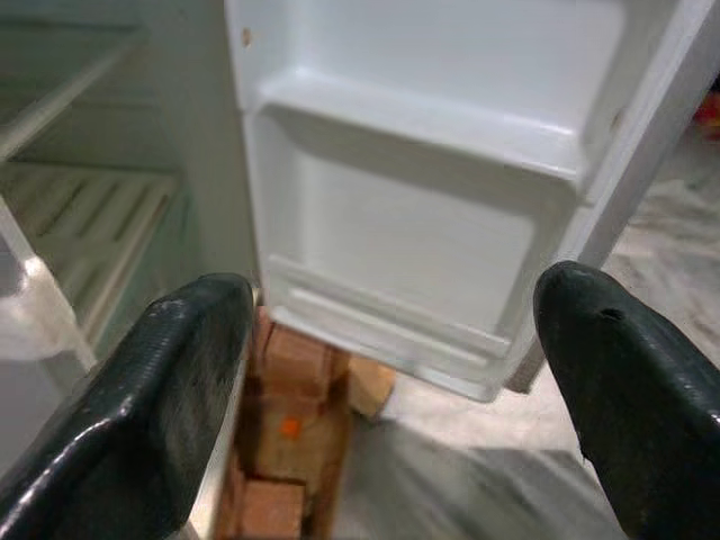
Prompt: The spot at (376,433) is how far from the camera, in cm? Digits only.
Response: 87

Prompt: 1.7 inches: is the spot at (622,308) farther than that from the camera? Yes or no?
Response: Yes

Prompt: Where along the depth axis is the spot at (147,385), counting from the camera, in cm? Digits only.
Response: 6

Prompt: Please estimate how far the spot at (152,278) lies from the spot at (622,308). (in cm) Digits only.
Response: 54

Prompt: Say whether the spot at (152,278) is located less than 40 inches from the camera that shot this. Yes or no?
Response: Yes

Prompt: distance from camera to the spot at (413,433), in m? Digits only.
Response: 0.87

